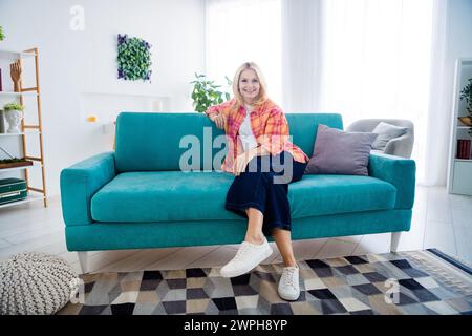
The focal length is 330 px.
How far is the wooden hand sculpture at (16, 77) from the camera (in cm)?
283.8
